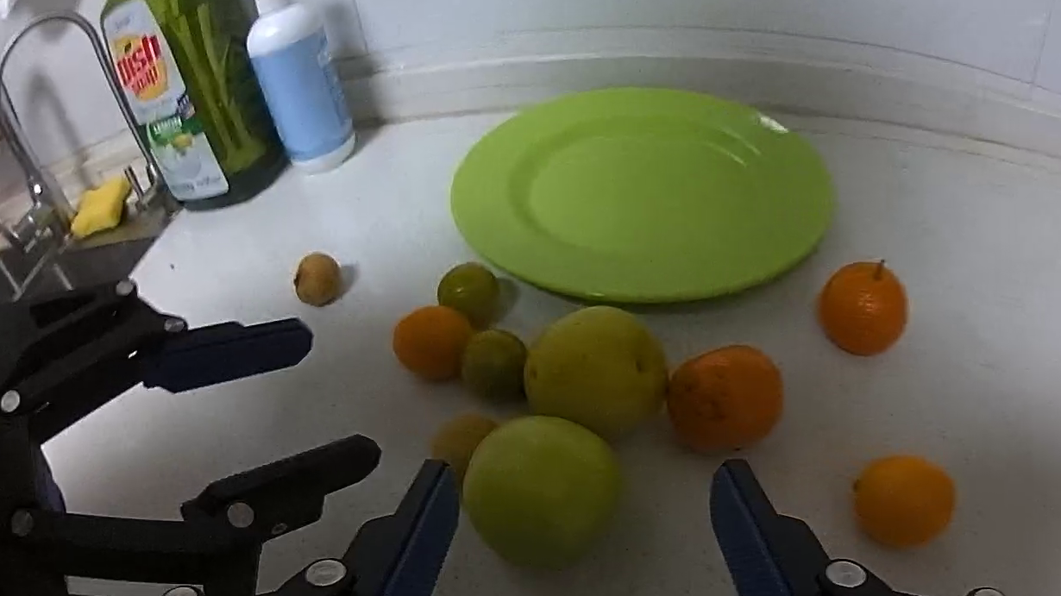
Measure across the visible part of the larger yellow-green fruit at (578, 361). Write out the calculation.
Real size ≈ 5.2 cm
Edge pixels: (527, 344), (665, 392)
Apparent size = √((665 - 527)² + (392 - 344)²) = 146 px
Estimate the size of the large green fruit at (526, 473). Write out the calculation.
Real size ≈ 4.6 cm
Edge pixels: (487, 434), (594, 542)
Apparent size = √((594 - 487)² + (542 - 434)²) = 152 px
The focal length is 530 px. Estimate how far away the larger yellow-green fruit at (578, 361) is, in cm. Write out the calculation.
Distance from the camera = focal length × real size / apparent size = 530 × 5.2 / 146 = 18.9 cm
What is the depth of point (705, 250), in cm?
25.9
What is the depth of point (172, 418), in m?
0.223
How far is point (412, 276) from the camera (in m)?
0.280
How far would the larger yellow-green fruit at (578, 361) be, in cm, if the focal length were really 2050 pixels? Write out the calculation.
Distance from the camera = focal length × real size / apparent size = 2050 × 5.2 / 146 = 73.0 cm
